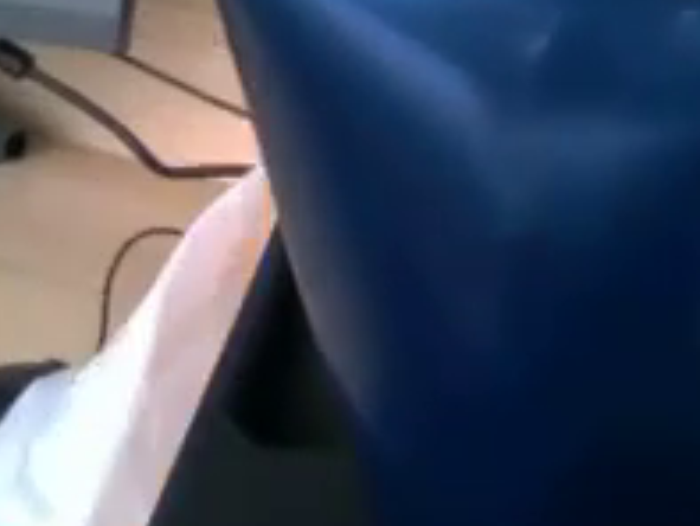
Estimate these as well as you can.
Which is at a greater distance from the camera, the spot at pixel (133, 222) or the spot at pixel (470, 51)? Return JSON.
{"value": "spot at pixel (133, 222)"}
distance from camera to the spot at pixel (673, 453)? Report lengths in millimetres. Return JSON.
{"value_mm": 63}
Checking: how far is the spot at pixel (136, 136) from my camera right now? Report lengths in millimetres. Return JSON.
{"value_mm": 651}
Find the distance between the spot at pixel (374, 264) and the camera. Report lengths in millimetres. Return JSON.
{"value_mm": 60}
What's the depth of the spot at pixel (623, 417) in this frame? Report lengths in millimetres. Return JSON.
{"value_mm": 61}
